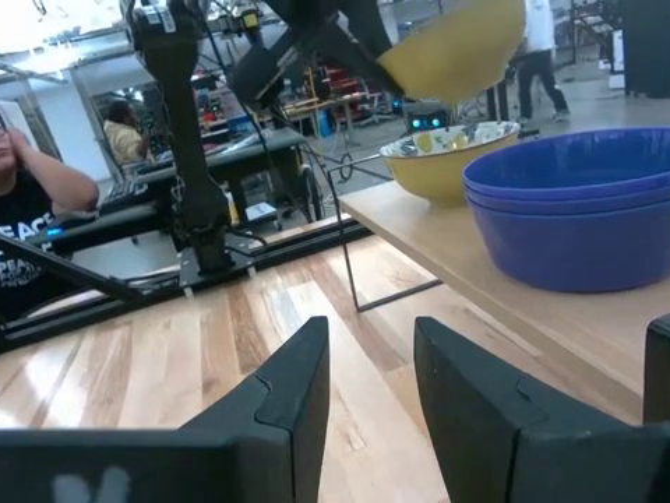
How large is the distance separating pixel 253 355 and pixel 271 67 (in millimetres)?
330

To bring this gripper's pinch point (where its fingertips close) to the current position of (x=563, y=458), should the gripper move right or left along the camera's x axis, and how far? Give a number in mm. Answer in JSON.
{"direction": "right", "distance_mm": 16}

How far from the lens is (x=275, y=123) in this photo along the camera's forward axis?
1.67 m

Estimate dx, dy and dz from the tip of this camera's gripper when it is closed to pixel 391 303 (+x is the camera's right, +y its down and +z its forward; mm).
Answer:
(63, 47, 467)

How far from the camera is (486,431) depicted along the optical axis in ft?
0.22

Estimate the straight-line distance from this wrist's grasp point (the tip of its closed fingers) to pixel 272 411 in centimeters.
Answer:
5.0

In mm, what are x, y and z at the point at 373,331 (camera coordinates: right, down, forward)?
(44, 93, 525)

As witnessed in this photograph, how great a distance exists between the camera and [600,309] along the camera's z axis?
0.21 meters

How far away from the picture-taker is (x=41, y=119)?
394.2 cm

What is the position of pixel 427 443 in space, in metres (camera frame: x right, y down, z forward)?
(0.073, 0.151, 0.354)

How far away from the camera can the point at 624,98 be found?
4.85 meters

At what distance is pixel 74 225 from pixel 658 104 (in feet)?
17.54

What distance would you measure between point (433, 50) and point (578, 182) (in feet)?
0.44

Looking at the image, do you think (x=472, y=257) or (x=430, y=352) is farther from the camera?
(x=472, y=257)

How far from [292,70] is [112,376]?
0.44 meters

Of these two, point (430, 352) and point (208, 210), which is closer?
point (430, 352)

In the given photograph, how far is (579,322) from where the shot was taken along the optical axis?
8.16 inches

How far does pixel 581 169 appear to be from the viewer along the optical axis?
0.928ft

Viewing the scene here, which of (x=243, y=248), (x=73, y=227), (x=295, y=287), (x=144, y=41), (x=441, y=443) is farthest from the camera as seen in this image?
(x=73, y=227)

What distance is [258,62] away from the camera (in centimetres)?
33.3

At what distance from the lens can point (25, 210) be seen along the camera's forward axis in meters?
1.39

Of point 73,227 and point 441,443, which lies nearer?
point 441,443

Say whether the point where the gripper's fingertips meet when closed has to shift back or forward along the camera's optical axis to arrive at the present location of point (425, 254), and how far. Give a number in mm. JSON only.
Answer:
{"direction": "forward", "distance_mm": 208}

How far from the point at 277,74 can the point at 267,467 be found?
0.33 meters

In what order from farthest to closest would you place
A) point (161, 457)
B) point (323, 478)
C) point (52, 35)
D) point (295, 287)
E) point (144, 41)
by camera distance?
point (52, 35), point (295, 287), point (144, 41), point (323, 478), point (161, 457)

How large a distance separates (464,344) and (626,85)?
218.86 inches

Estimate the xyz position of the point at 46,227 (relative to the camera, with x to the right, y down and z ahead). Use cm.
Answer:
(-82.2, -7.0, 126.6)
